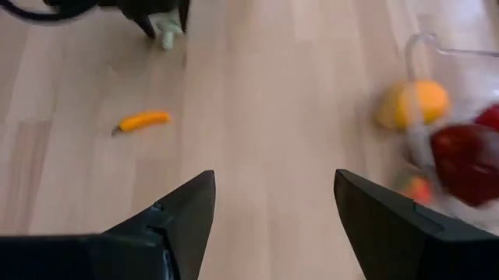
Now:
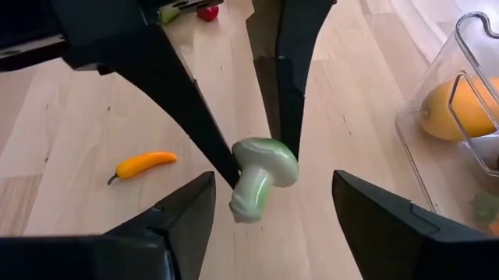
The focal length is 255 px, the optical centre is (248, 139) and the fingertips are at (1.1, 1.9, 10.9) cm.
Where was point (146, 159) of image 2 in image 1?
[145, 119]
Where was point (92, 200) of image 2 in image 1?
[98, 148]
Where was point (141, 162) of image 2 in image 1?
[140, 121]
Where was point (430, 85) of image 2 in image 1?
[392, 78]
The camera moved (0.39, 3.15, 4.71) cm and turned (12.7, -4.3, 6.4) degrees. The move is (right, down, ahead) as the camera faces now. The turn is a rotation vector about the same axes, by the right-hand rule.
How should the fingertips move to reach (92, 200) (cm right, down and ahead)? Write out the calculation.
In image 1: (98, 148)
Lens distortion: small
Corrected for the turn = (98, 148) rotated by (-12.7, 4.3, -6.4) degrees = (122, 220)
Parallax in x = 122 - 92 = 30 px
Pixels from centre = 122 - 248 = -126 px
Depth = (focal length * move right - pixels from centre * move ahead) / parallax = (255 * 0.39 - (-126) * 4.71) / 30 = (99.45 - (-593.46)) / 30 = 692.91 / 30 = 23.1 cm
Right of the camera: about -14.3 cm
Down from the camera: about 5.6 cm
Offset = (right, down, depth) - fingertips = (-14.3, 5.6, 23.1) - (1.1, 1.9, 10.9) = (-15.4, 3.7, 12.2) cm
Between the fingers? no
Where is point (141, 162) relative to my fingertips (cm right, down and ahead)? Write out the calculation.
In image 1: (140, 121)
Lens distortion: small
Corrected for the turn = (140, 121) rotated by (-12.7, 4.3, -6.4) degrees = (162, 188)
Parallax in y = 188 - 162 = 26 px
Pixels from centre = 188 - 139 = 49 px
Depth = (focal length * move down - pixels from centre * move ahead) / parallax = (255 * 3.15 - 49 * 4.71) / 26 = (803.25 - 230.79) / 26 = 572.46 / 26 = 22.0 cm
Right of the camera = (x - centre x) * depth / focal length = (141 - 248) * 22.0 / 255 = -9.2 cm
Down from the camera = (y - centre y) * depth / focal length = (162 - 139) * 22.0 / 255 = 2.0 cm
Offset = (right, down, depth) - fingertips = (-9.2, 2.0, 22.0) - (1.1, 1.9, 10.9) = (-10.3, 0.1, 11.1) cm
Between the fingers? no
